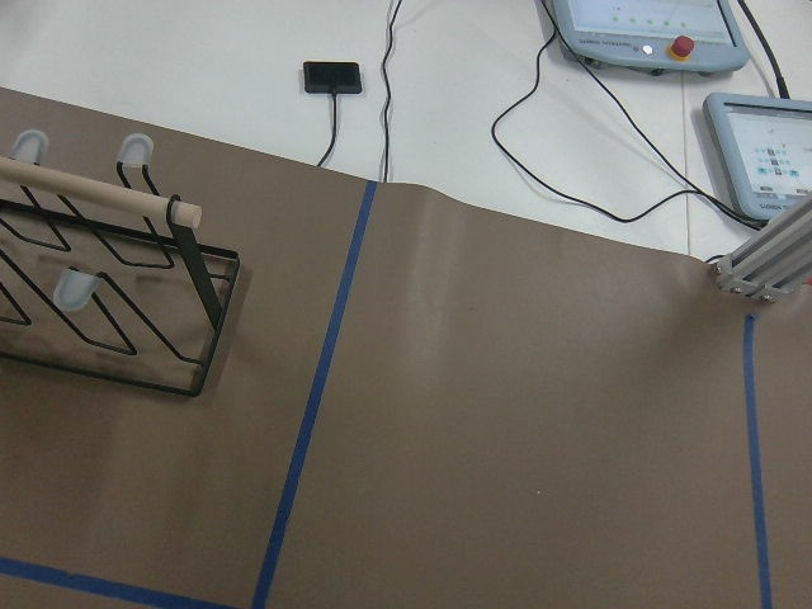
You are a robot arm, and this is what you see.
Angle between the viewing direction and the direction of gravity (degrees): 26
